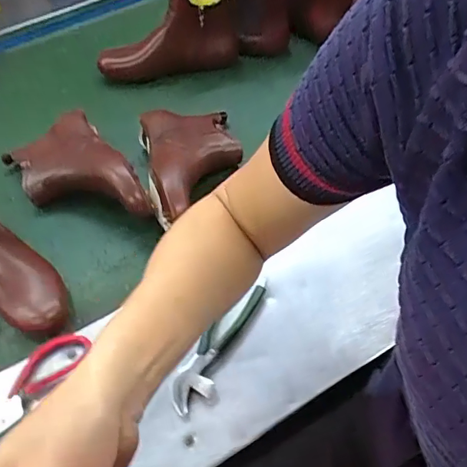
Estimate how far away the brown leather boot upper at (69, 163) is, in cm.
69.9
